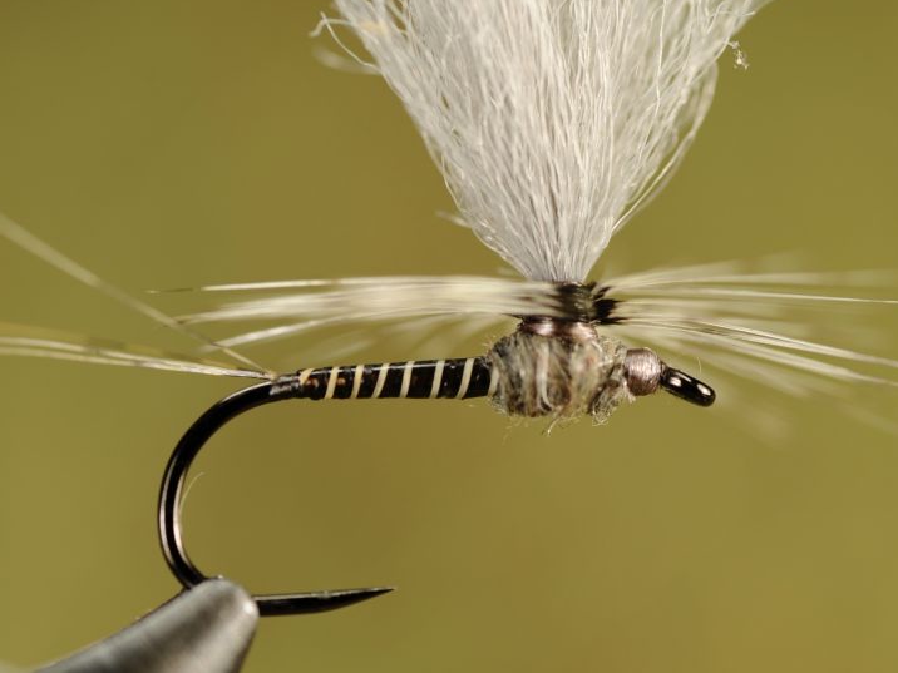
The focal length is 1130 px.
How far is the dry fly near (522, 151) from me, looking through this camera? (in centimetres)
It's roughly 2.5 cm from the lens.
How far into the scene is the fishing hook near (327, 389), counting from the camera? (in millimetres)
Looks like 24 mm.
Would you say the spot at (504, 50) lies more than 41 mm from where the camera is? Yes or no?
No
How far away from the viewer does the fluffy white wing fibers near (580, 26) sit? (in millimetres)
25 mm or so.
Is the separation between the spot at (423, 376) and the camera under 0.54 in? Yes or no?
No
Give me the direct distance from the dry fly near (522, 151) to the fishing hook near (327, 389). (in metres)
Approximately 0.007 m.
